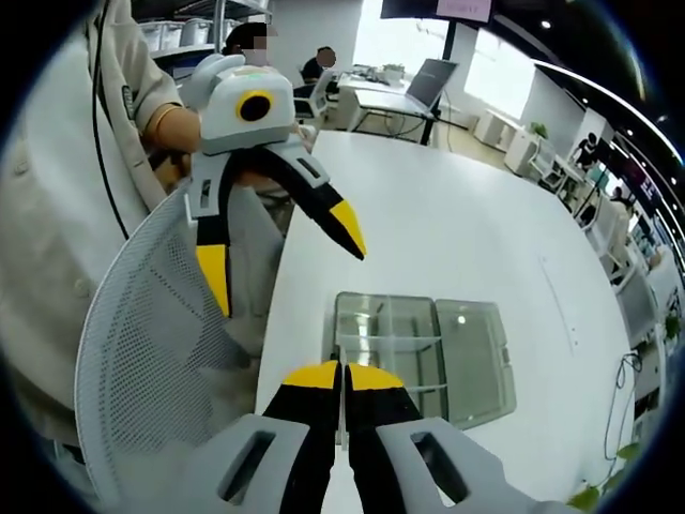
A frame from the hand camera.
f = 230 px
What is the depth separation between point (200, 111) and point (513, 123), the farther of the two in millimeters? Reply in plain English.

Point (513, 123) is 2666 millimeters farther back.

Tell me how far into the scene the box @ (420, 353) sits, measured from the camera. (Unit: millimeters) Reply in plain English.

Somewhere near 250 millimeters.

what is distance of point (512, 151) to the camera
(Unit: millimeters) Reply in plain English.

Somewhere near 2551 millimeters.

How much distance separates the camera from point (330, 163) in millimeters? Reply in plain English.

Approximately 513 millimeters.

